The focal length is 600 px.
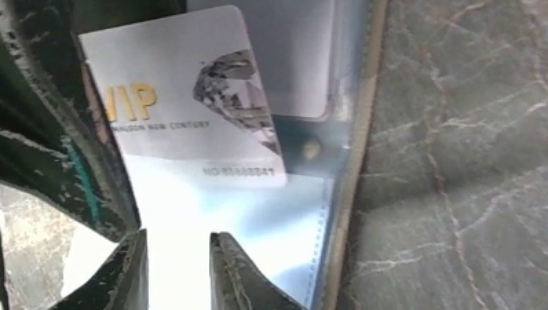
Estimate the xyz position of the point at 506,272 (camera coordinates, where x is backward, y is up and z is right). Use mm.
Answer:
(-152, -28, 55)

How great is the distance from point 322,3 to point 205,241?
0.078 metres

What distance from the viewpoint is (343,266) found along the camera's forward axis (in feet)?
0.550

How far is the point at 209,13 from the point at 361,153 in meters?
0.057

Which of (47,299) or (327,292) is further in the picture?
(47,299)

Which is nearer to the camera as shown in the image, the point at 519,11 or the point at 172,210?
the point at 519,11

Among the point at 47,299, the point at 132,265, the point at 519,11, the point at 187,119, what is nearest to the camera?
the point at 132,265

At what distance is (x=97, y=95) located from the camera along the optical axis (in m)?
0.131

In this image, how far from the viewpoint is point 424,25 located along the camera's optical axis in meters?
0.168

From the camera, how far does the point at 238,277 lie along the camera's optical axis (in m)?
0.108

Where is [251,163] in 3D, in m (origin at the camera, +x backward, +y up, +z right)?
(-0.176, -0.003, -0.007)

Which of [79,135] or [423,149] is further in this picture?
[423,149]

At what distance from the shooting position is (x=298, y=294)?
0.544 ft

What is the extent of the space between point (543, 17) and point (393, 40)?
36 mm

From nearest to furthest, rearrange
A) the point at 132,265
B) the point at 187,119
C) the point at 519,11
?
the point at 132,265, the point at 519,11, the point at 187,119

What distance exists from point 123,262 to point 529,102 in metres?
0.104

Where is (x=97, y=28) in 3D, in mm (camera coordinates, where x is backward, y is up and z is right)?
(-171, 37, -52)

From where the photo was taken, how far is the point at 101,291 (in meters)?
0.097

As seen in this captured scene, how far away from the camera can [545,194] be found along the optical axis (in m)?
0.149

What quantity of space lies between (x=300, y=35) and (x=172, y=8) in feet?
0.119

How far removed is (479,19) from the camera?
161mm

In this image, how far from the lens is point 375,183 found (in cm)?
17.0
